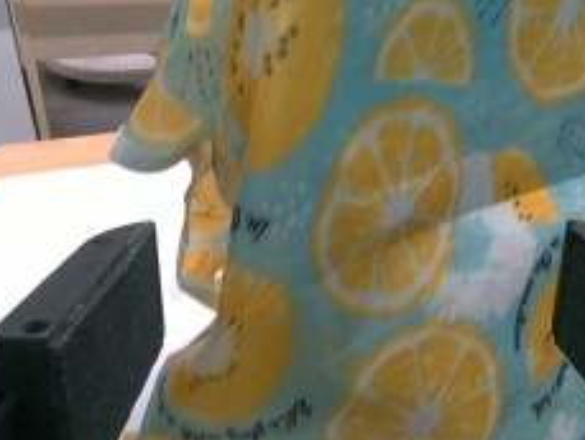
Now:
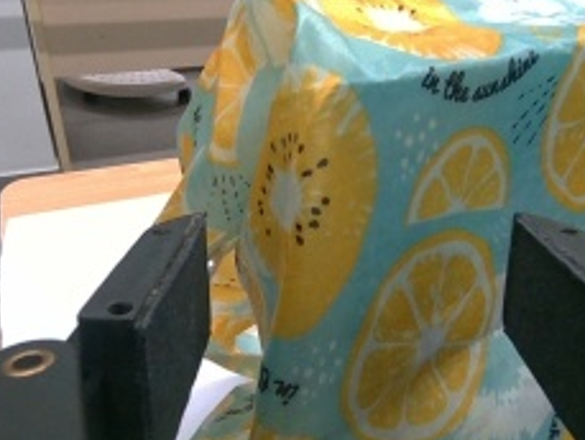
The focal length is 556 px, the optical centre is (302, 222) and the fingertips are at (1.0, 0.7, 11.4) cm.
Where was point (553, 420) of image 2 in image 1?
[520, 309]
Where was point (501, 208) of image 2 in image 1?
[467, 87]
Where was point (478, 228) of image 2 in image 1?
[445, 103]
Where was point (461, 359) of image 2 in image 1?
[429, 236]
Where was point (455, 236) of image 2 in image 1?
[423, 106]
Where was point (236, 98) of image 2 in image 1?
out of view
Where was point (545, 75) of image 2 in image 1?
out of view
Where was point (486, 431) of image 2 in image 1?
[454, 306]
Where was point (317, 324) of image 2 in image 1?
[286, 158]
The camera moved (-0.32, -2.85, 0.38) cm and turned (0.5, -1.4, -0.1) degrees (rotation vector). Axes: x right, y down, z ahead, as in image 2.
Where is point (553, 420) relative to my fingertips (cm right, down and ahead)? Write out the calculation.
Same point in image 1: (520, 309)
Lens distortion: small
With the camera's turn undone = (520, 309) rotated by (-0.5, 1.4, 0.1) degrees = (536, 315)
Disparity in y = 315 - 420 = -105 px
Pixels from centre = 315 - 222 = 93 px
Depth = (focal length · move down - pixels from centre · move ahead) / disparity = (556 · (-2.85) - 93 · 0.38) / (-105) = (-1584.6 - 35.34) / (-105) = -1619.94 / (-105) = 15.4 cm
Right of the camera = (x - centre x) · depth / focal length = (553 - 302) · 15.4 / 556 = 7.0 cm
Down from the camera = (y - centre y) · depth / focal length = (420 - 222) · 15.4 / 556 = 5.5 cm
From the fingertips = (right, down, depth) - fingertips = (7.0, 5.5, 15.4) - (1.0, 0.7, 11.4) = (6.0, 4.8, 4.0) cm
Between the fingers? no
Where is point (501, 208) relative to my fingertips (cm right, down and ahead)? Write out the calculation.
Same point in image 1: (467, 87)
Lens distortion: small
With the camera's turn undone = (467, 87) rotated by (-0.5, 1.4, 0.1) degrees = (482, 91)
Disparity in y = 91 - 208 = -117 px
Pixels from centre = 91 - 222 = -131 px
Depth = (focal length · move down - pixels from centre · move ahead) / disparity = (556 · (-2.85) - (-131) · 0.38) / (-117) = (-1584.6 - (-49.78)) / (-117) = -1534.82 / (-117) = 13.1 cm
Right of the camera = (x - centre x) · depth / focal length = (501 - 302) · 13.1 / 556 = 4.7 cm
Down from the camera = (y - centre y) · depth / focal length = (208 - 222) · 13.1 / 556 = -0.3 cm
From the fingertips = (right, down, depth) - fingertips = (4.7, -0.3, 13.1) - (1.0, 0.7, 11.4) = (3.7, -1.0, 1.7) cm
Between the fingers? no
